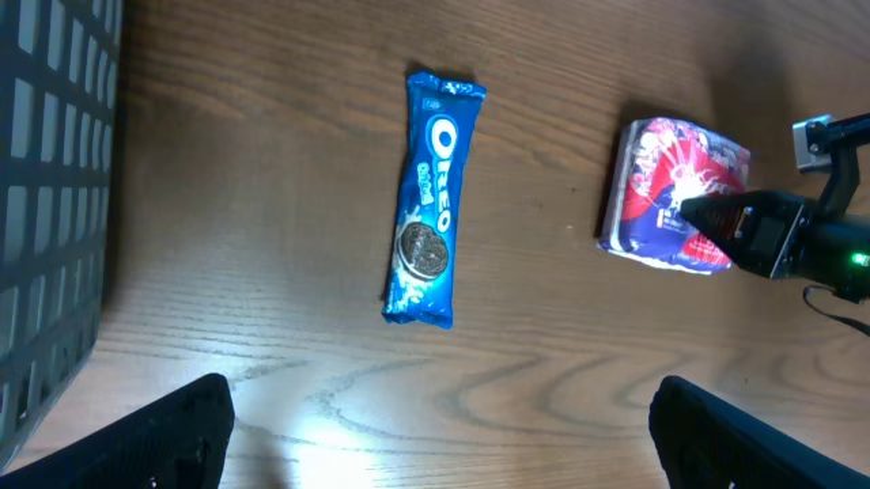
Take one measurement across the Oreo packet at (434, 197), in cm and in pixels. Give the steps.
True span ≈ 19.2 cm
Edges: (421, 319), (447, 80)
Span in pixels = √((447 - 421)² + (319 - 80)²) = 240 px
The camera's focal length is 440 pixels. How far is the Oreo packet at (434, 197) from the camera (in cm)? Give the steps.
Depth = focal length · true span / span in pixels = 440 · 19.2 / 240 = 35.2 cm
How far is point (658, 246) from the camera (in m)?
0.396
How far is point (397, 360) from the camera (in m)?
0.378
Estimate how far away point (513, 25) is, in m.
0.382
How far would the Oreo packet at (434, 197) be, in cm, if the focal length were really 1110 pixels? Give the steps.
Depth = focal length · true span / span in pixels = 1110 · 19.2 / 240 = 88.8 cm
